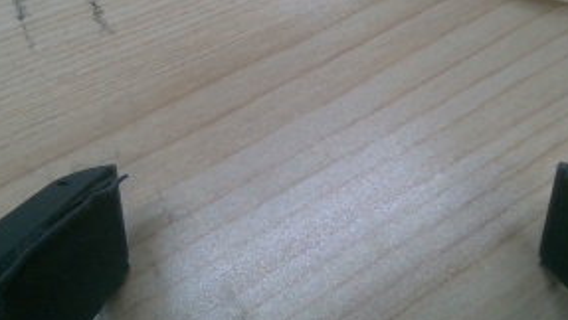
- Between point [115, 162] and point [501, 275], what's the distance? Measure in cm.
- around 10 centimetres
- Depth to point [559, 285], please. Measure in cm.
- around 9 centimetres
- I want to know how far point [76, 42] is from the camera. Measure in cm.
- around 13 centimetres
- How far does point [501, 275] lie from the point of view of this shot? Measure in cm.
- around 10 centimetres
- I'd like the distance from the camera to point [115, 162]. Measure in cm.
- around 11 centimetres
